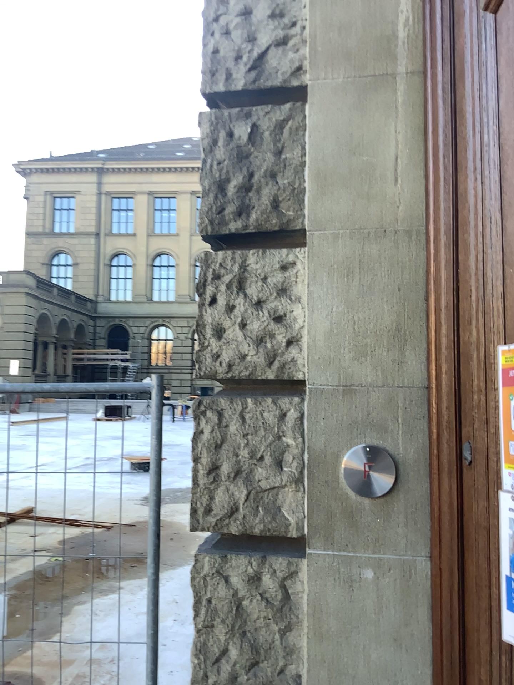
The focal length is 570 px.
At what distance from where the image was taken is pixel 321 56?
1.92 m

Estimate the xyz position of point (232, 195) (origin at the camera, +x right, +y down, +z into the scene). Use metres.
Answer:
(-0.08, -0.49, 1.98)

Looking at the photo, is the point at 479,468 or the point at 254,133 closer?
the point at 479,468

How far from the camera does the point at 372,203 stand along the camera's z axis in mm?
1832

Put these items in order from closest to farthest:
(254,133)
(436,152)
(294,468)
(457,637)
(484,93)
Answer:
(484,93) → (457,637) → (436,152) → (294,468) → (254,133)

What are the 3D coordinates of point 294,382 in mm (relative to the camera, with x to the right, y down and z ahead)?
(128, 158, 1891)

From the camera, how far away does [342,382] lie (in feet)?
5.90

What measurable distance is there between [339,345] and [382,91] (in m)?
0.84

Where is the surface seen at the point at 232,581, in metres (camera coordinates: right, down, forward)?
(-0.08, 0.80, 1.85)

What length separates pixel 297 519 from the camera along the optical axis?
185 centimetres

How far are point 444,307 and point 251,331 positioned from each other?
2.07 ft

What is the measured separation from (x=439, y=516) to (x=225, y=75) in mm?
1647

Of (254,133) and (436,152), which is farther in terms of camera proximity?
(254,133)

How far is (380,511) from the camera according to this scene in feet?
5.71

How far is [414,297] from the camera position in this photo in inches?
70.6

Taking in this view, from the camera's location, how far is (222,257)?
1975mm

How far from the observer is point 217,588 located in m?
1.86

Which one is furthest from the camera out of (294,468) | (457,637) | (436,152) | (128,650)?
(128,650)

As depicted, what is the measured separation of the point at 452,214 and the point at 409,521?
92 centimetres

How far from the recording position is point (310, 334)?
6.01 feet

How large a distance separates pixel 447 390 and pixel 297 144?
98 cm

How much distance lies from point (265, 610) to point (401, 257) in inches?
47.9

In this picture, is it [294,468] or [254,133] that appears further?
[254,133]
